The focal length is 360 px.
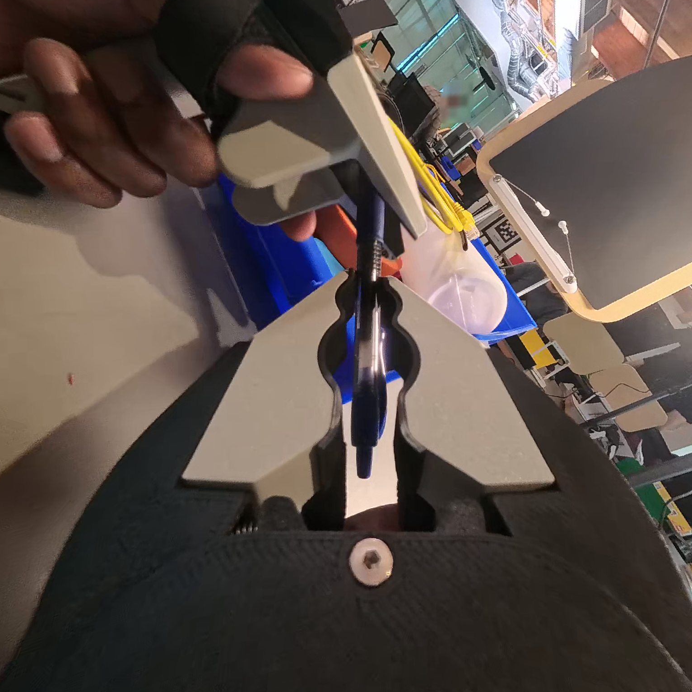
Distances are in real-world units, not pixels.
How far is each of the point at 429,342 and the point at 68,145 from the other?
5.59 inches

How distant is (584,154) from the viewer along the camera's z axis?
1.591 feet

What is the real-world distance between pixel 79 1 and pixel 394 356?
0.147m

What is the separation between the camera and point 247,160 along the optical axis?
0.405ft

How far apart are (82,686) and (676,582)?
0.252 feet

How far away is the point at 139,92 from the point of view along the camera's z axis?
123 mm

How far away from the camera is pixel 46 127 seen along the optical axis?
0.122 metres

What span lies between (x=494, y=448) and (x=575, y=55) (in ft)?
19.114

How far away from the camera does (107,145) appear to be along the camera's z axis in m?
0.130

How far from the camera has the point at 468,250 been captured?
0.278 m

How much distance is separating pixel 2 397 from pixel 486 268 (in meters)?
0.268

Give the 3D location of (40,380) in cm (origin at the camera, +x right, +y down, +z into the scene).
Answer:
(-9.8, 0.9, 13.0)

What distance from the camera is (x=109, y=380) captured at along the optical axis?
0.145 metres

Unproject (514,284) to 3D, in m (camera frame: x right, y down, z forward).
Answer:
(1.054, -0.400, 2.112)

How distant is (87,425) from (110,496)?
0.267 ft

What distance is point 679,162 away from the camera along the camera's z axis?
448mm

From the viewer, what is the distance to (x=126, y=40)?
4.77 inches

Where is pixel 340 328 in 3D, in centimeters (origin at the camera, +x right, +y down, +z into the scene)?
(0.0, -0.6, 10.7)
